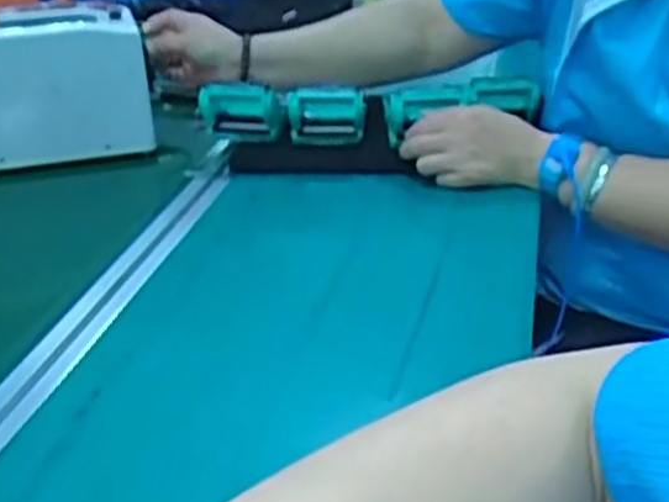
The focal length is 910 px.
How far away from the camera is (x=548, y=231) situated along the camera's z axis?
90.6 cm

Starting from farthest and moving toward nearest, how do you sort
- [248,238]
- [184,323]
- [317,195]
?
1. [317,195]
2. [248,238]
3. [184,323]

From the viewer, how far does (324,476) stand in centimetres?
31.8

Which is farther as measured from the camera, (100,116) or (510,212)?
(100,116)

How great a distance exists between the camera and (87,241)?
105.1cm

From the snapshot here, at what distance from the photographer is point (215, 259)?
2.573 ft

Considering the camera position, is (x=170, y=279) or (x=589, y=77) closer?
(x=170, y=279)

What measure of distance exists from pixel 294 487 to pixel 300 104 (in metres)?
0.692

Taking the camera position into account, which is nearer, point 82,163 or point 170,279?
point 170,279

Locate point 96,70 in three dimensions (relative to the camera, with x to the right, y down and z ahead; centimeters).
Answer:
(-25.9, -19.6, 99.2)

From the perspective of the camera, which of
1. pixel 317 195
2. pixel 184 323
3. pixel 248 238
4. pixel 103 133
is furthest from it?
pixel 103 133

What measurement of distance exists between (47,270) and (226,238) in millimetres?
341

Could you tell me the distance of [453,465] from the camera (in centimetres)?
31.4

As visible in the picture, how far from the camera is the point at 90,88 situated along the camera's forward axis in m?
0.999

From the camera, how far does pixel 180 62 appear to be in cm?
105.6

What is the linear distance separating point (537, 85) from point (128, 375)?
1.805ft

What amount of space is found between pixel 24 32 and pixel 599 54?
59.1 cm

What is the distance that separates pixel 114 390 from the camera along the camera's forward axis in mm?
616

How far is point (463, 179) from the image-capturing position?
0.882 m

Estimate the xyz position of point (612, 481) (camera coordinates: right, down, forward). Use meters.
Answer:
(0.097, 0.081, 0.317)

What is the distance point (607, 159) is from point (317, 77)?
561 mm

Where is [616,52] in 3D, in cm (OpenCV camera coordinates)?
(27.3, -19.2, 87.8)

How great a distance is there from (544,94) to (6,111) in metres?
0.577
